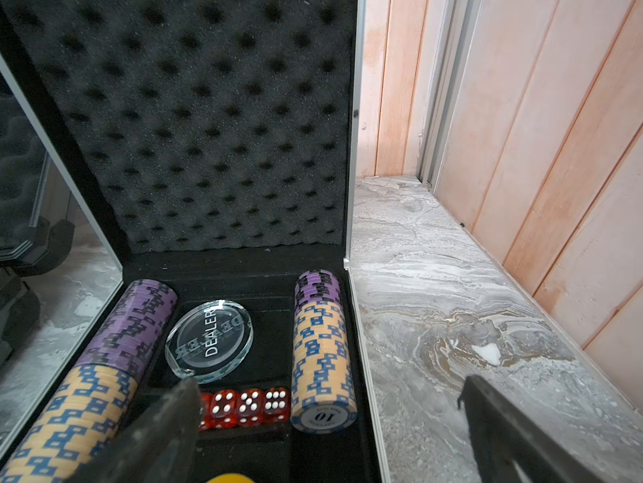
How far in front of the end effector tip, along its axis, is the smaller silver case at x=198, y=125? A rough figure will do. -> roughly 14 cm
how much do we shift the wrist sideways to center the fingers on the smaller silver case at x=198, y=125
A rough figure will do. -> 10 cm left
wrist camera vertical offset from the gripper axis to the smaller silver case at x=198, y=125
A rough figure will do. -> 7 cm up
